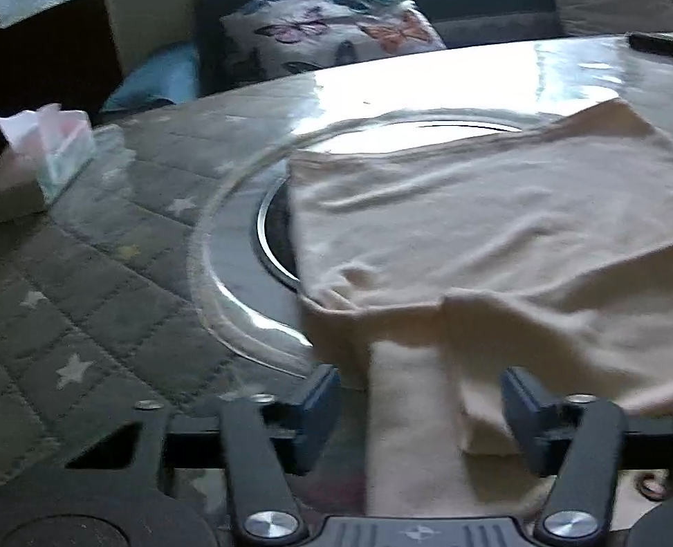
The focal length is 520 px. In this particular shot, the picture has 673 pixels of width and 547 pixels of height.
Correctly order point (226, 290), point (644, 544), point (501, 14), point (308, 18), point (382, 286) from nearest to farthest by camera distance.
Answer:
1. point (644, 544)
2. point (382, 286)
3. point (226, 290)
4. point (308, 18)
5. point (501, 14)

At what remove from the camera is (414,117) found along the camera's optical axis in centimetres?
44.6

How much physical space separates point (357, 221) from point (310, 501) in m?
0.182

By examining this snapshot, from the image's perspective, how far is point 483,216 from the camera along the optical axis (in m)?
0.298

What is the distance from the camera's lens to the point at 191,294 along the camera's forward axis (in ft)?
0.944

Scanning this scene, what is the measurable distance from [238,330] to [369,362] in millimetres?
80

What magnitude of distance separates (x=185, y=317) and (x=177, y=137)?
295mm

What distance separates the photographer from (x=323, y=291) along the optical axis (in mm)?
252

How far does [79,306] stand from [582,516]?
1.017ft

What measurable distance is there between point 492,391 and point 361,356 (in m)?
0.058

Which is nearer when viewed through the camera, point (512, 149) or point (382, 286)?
point (382, 286)

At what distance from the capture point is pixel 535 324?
18.8 centimetres

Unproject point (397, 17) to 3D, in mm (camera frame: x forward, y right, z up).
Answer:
(1515, 174, 828)

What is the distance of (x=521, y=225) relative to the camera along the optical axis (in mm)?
283

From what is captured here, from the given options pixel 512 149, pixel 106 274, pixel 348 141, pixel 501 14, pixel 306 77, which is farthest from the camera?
pixel 501 14

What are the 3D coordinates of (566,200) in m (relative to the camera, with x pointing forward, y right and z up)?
(0.297, 0.143, 0.046)

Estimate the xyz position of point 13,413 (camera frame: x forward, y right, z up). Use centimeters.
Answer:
(23.2, -17.9, -7.6)

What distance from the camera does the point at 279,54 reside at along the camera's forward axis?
57.11 inches

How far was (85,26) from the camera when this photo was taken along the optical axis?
183.6 centimetres

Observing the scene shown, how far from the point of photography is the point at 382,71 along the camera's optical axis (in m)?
0.567

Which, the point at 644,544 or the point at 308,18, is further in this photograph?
the point at 308,18

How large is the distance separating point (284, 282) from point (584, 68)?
0.445m
